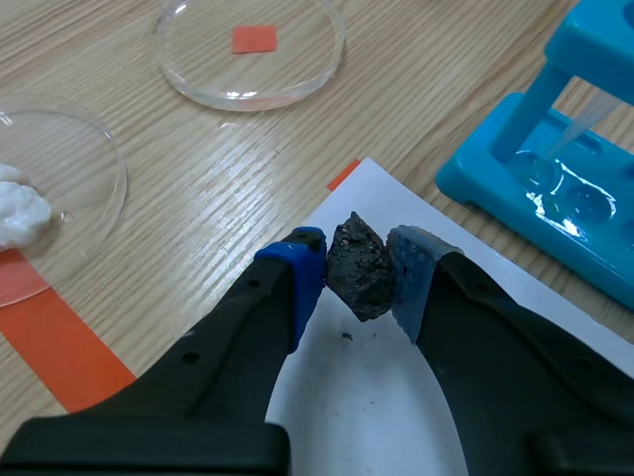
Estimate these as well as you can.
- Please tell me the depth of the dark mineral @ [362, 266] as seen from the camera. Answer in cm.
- From the lens, the dark mineral @ [362, 266] is about 12.7 centimetres away.
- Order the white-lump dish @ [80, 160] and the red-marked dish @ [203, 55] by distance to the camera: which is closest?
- Comparing the white-lump dish @ [80, 160] and the red-marked dish @ [203, 55], the smaller distance from the camera belongs to the white-lump dish.
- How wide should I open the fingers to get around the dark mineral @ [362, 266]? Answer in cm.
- A grasp on the dark mineral @ [362, 266] requires a jaw opening of about 2.9 centimetres.
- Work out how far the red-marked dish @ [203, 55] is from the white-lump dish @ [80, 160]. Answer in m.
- The segment joining the red-marked dish @ [203, 55] and the white-lump dish @ [80, 160] has a length of 0.077 metres.
